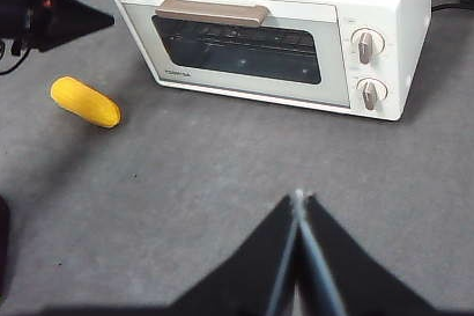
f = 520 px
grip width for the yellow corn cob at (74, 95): 4.0 cm.
